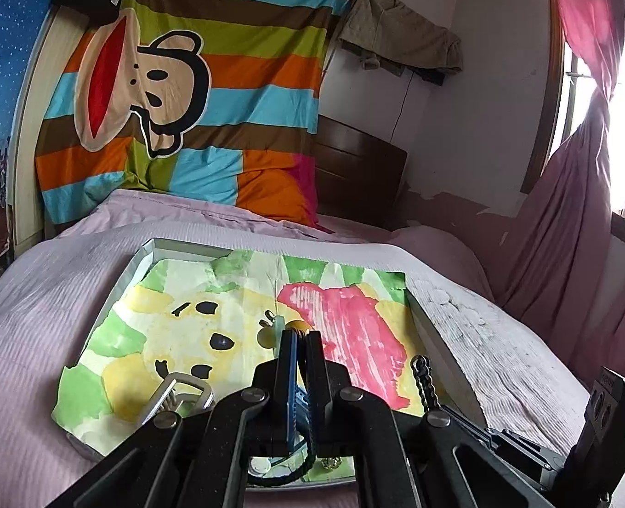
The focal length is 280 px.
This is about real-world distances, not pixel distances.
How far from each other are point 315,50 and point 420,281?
53.67 inches

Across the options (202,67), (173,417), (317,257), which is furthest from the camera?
(202,67)

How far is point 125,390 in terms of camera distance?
153 mm

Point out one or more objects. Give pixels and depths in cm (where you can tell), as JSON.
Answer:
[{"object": "grey tray", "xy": [134, 269], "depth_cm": 24.2}, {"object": "striped monkey blanket", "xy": [174, 85], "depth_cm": 99.8}, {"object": "yellow bead", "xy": [296, 327]}, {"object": "clip", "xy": [423, 382]}]

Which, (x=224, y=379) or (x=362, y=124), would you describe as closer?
(x=224, y=379)

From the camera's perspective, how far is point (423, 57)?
51.28 inches

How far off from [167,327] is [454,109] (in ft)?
5.694

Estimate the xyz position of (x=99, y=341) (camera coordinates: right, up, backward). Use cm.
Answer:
(-16.0, -6.4, -16.0)

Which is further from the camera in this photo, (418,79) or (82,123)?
(418,79)

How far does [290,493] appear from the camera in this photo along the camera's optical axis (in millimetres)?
132

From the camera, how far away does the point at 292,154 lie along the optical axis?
50.30 inches

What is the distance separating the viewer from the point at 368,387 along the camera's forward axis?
243mm

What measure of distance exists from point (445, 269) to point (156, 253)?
0.957 m

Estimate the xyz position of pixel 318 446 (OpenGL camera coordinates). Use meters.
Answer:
(0.002, -0.047, -0.058)

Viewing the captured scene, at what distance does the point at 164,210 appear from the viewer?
802mm

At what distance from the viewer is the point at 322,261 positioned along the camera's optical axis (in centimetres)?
35.1

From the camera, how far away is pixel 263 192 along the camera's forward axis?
1107mm

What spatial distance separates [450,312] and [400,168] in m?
1.426
